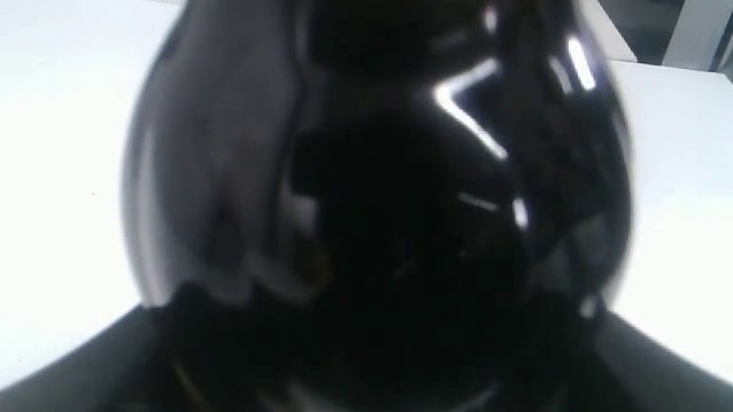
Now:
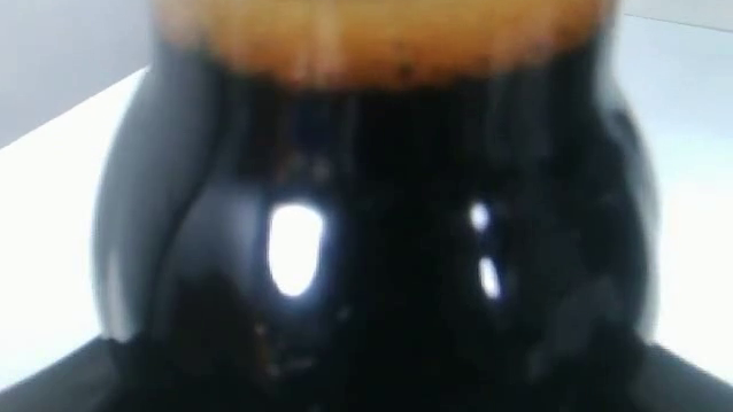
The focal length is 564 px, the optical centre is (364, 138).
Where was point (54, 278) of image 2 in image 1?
out of view
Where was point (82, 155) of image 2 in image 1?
out of view
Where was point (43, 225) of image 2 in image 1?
out of view
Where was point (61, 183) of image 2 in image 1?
out of view
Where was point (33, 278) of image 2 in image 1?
out of view
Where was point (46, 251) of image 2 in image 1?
out of view
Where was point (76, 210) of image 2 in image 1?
out of view
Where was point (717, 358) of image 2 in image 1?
out of view
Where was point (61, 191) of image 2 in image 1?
out of view
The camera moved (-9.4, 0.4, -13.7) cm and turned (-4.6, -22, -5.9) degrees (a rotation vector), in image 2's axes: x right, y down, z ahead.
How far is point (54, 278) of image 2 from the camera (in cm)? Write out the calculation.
Same point in image 1: out of view, so can't triangulate
Depth by eye ≈ 37.4 cm
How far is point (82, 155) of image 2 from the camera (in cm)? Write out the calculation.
Same point in image 1: out of view, so can't triangulate
Depth by eye ≈ 48.3 cm
